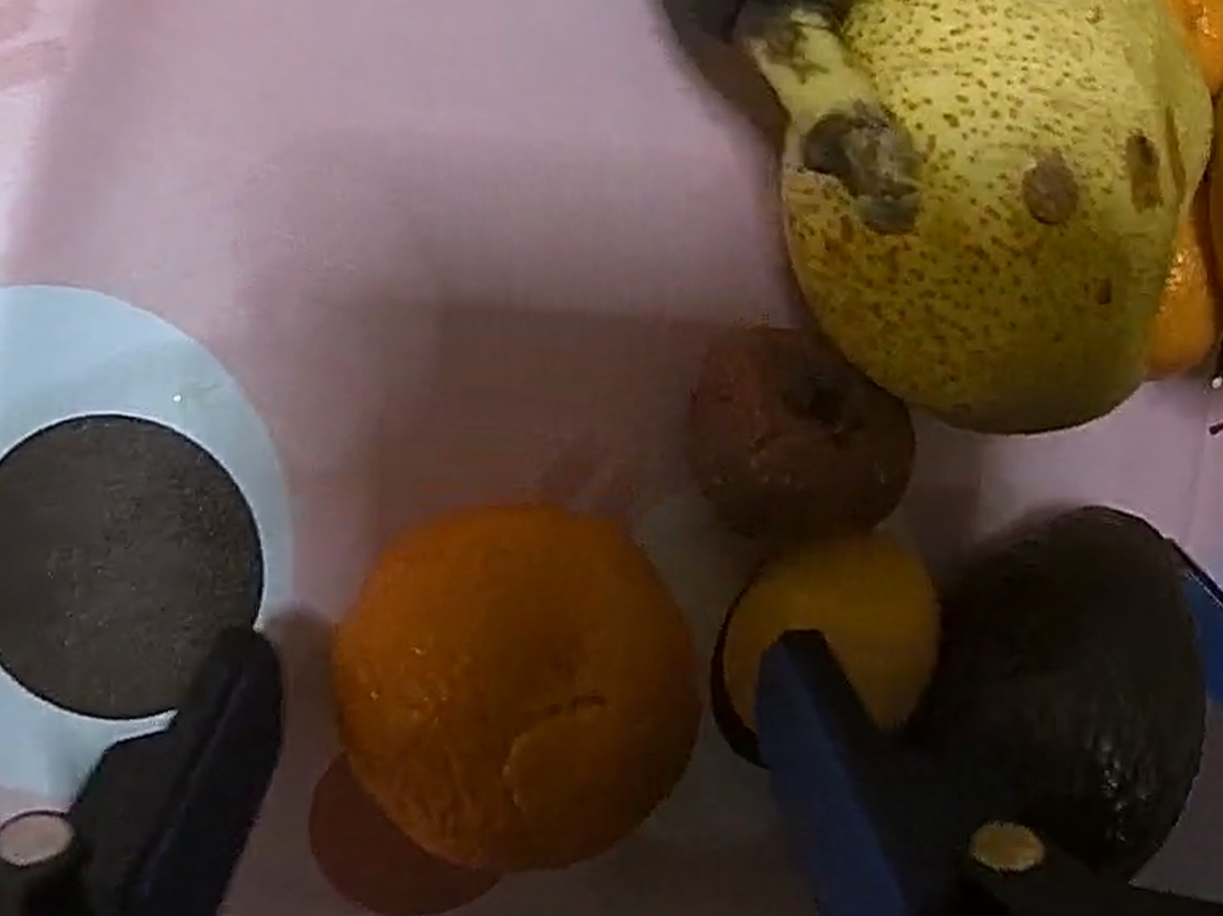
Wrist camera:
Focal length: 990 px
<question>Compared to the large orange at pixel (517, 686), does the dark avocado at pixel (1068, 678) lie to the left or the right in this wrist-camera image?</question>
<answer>Right</answer>
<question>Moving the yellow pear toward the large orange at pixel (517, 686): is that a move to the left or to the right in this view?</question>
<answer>Left</answer>
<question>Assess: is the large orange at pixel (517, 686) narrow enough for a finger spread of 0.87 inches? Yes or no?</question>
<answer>No</answer>
